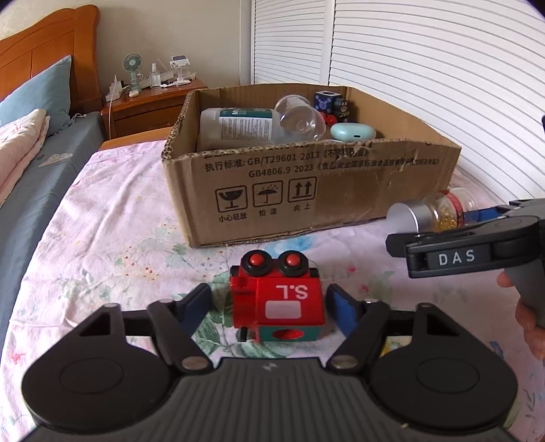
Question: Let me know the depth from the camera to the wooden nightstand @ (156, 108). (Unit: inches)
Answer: 36

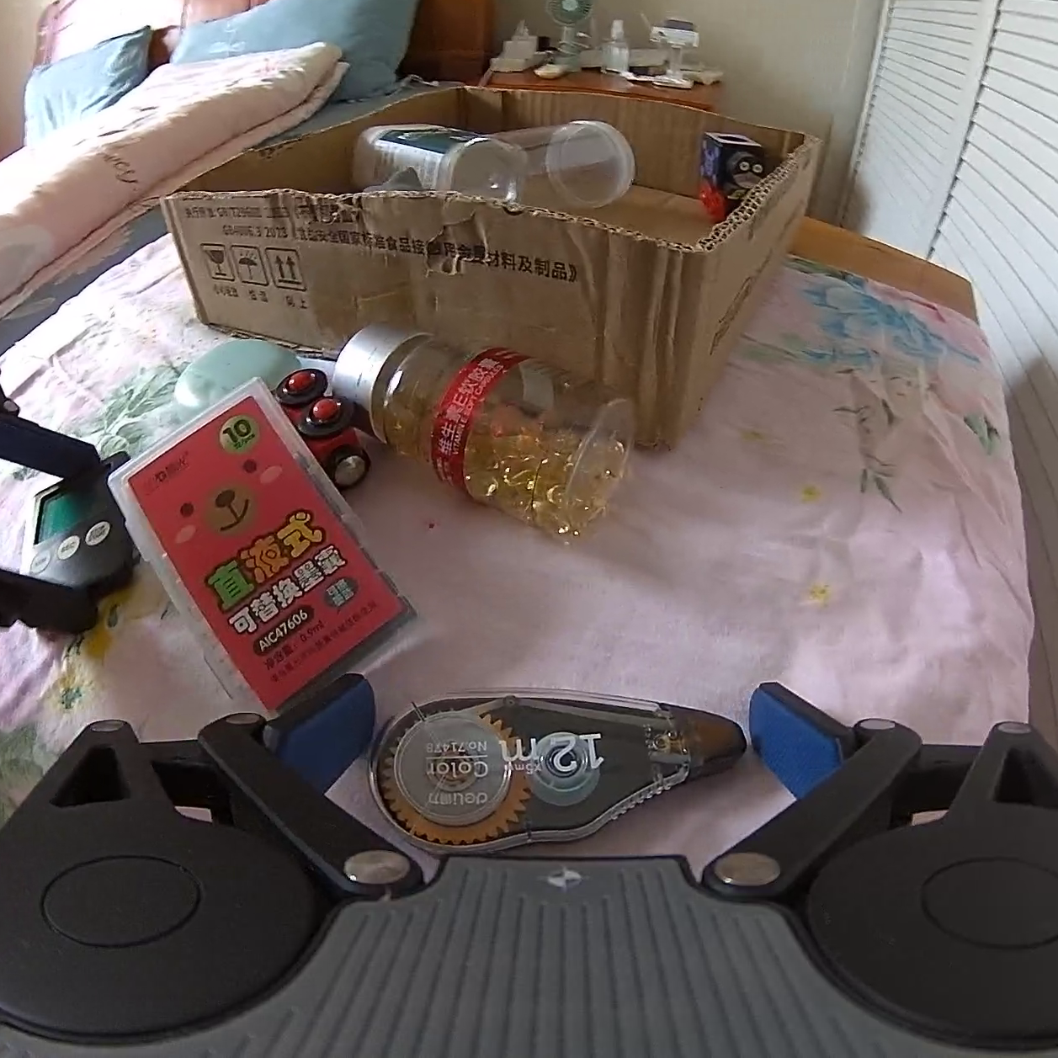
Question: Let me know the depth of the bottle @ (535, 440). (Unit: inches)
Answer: 7

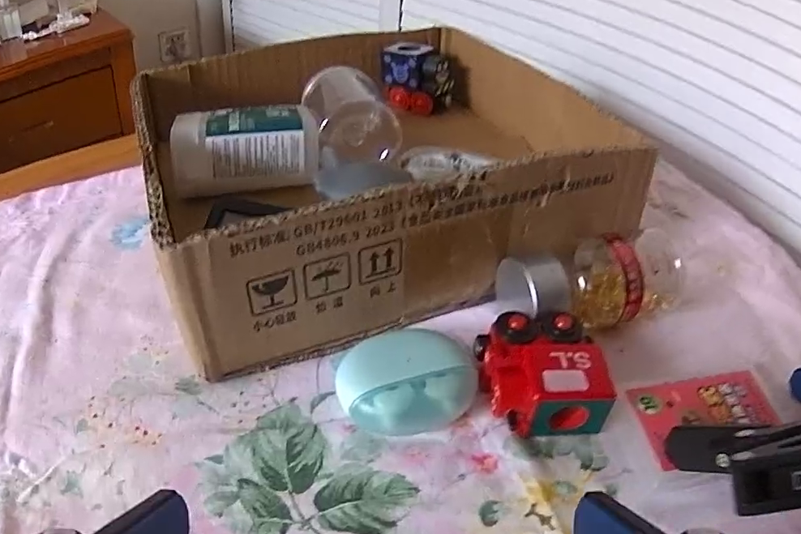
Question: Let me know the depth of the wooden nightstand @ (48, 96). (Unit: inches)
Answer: 37

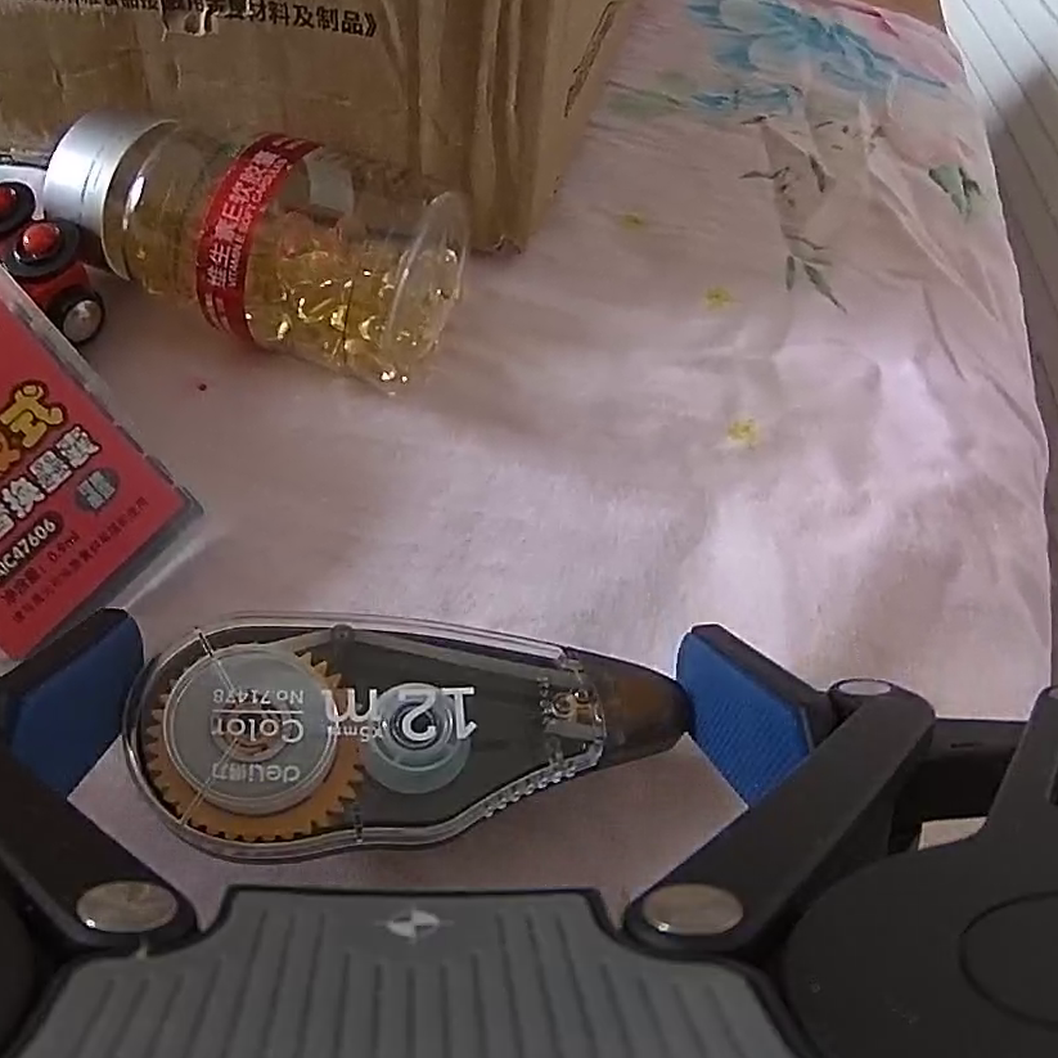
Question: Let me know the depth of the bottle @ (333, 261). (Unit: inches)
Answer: 7

